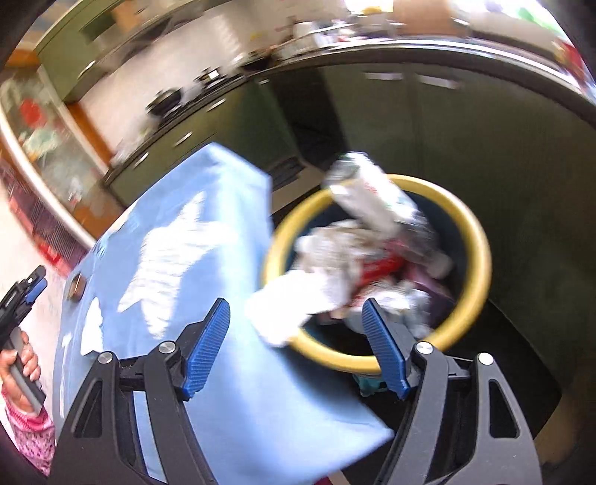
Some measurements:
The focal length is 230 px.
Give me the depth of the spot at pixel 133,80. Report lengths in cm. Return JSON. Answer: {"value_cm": 119}
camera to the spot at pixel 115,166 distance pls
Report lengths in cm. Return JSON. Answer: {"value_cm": 133}
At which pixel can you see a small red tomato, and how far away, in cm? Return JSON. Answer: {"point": null, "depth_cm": null}
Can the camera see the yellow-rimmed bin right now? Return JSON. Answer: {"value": true}
